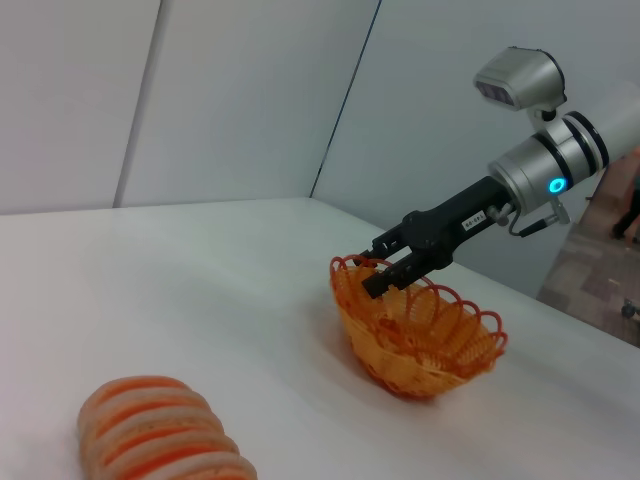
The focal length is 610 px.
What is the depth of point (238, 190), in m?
0.772
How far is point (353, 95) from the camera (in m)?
0.906
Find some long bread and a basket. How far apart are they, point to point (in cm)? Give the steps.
Long bread: pixel (159, 435), depth ≈ 24.5 cm
Basket: pixel (420, 334), depth ≈ 48.9 cm
Offset in the image plane ≈ 14.7 cm
Depth offset = 48.9 - 24.5 = 24.4 cm
Total distance = sqrt(offset in the image plane^2 + depth offset^2) = sqrt(14.7^2 + 24.4^2) = 28.5 cm
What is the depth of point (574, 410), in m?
0.507
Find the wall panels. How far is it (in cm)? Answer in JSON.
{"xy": [250, 89], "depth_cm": 70.4}
